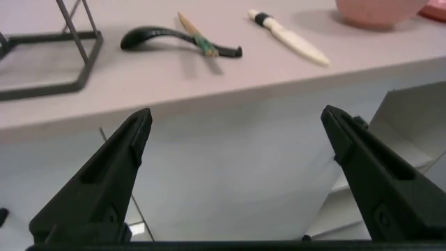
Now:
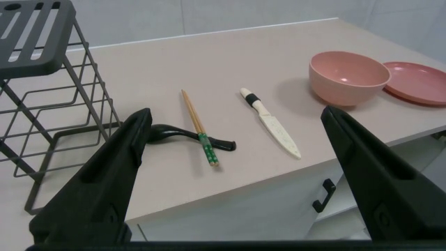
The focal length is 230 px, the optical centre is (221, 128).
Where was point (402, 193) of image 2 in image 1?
on the gripper
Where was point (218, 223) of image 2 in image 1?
[216, 160]
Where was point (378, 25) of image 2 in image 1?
out of view
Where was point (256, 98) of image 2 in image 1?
[268, 16]
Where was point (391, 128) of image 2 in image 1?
[445, 46]
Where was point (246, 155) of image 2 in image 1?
[255, 62]
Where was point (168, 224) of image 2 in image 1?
[148, 143]
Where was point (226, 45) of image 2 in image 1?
out of view
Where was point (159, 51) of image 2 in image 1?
out of view
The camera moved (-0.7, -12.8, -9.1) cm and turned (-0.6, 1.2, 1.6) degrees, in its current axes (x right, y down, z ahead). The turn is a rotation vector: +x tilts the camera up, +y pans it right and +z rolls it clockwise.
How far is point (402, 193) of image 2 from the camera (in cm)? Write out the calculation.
Same point in image 1: it moves with the camera, so can't triangulate
Estimated depth ≈ 7.2 cm
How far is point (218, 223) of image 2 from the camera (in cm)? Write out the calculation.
Same point in image 1: (216, 160)
Lens distortion: small
Without the rotation = (216, 160) rotated by (0.6, -1.2, -1.6) degrees = (212, 158)
Disparity in y = 158 - 223 = -65 px
Pixels from centre = 158 - 128 = 30 px
Depth = (focal length · move down - pixels from centre · move ahead) / disparity = (230 · (-12.8) - 30 · (-9.1)) / (-65) = (-2944 - (-273)) / (-65) = -2671 / (-65) = 41.1 cm
